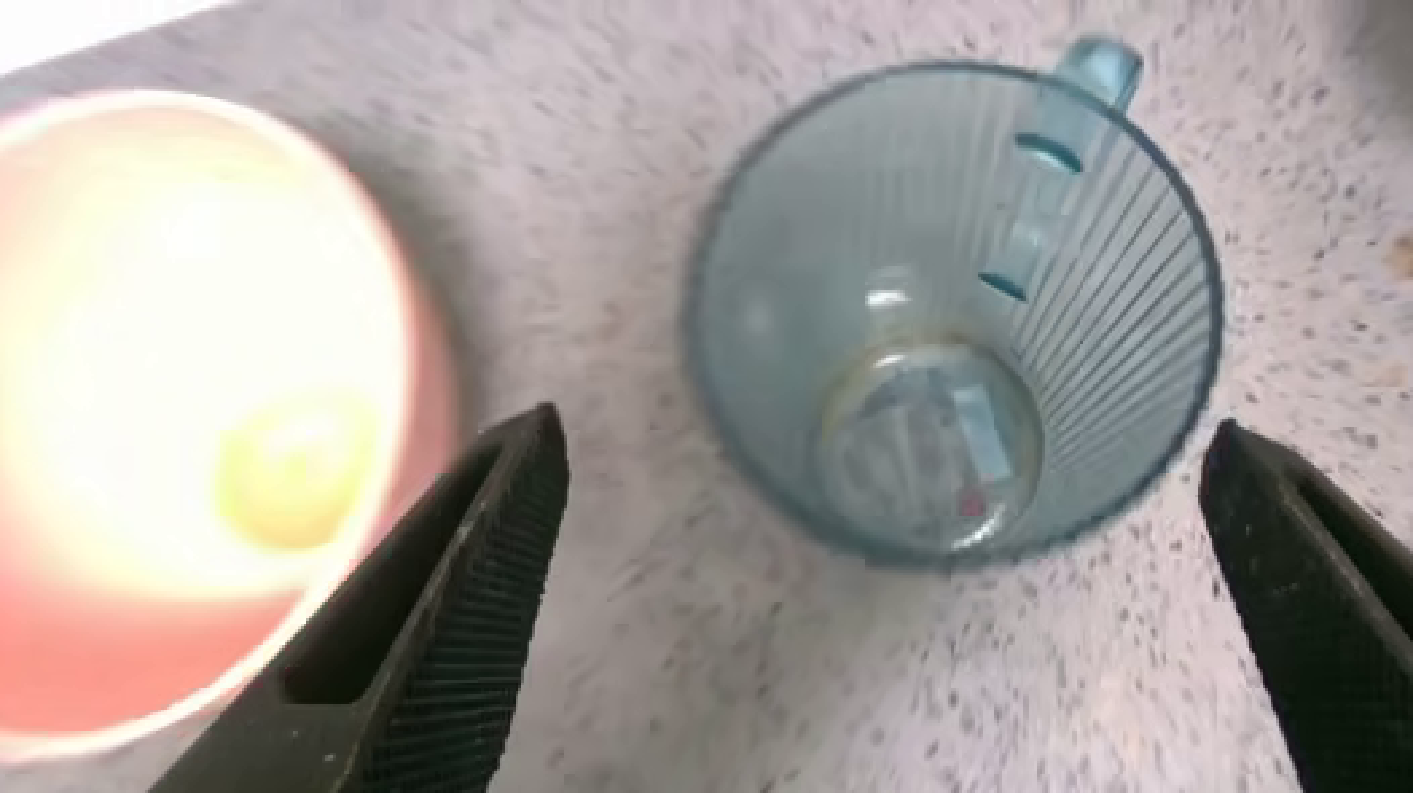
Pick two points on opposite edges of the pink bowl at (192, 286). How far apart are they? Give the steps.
Actual size ≈ 13.5 cm
Edge pixels: (210, 100), (210, 702)
Apparent size = 702 − 100 = 602 px
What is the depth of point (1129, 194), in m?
0.149
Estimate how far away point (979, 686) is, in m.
0.228
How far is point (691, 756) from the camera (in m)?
0.232
